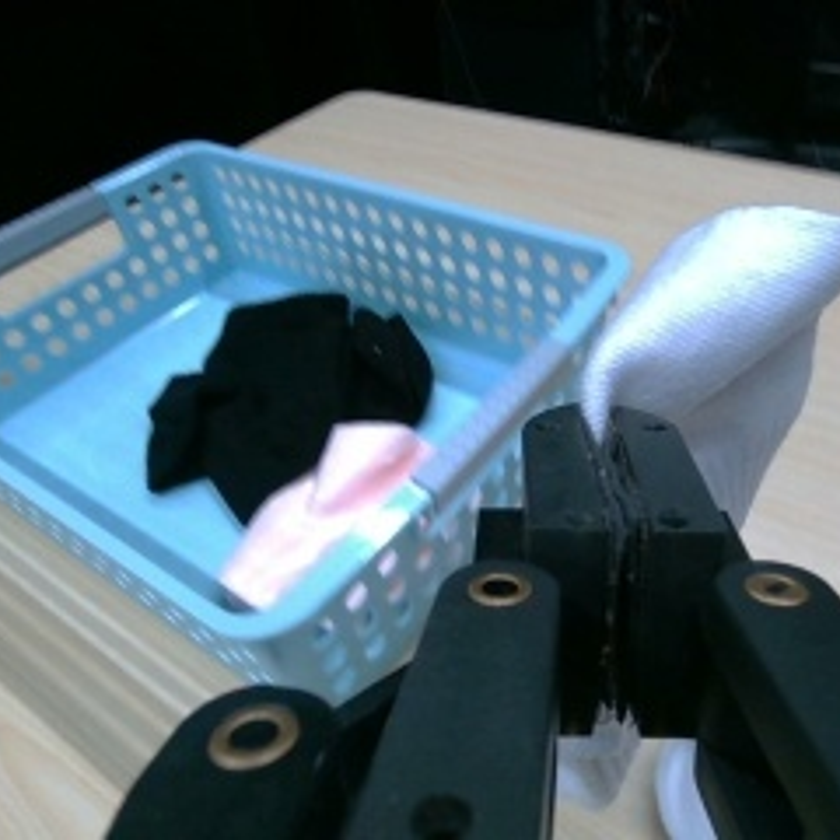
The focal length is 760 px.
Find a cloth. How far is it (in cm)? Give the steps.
Location: (313, 365)
Edges: (149, 469), (400, 322)
Apparent span = sqrt((400 - 149)^2 + (469 - 322)^2) = 291 px
Physical span ≈ 13.4 cm
Distance = focal length * physical span / apparent span = 760 * 13.4 / 291 = 35.0 cm
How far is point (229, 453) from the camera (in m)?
0.339
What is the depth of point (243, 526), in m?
0.327
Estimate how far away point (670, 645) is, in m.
0.078
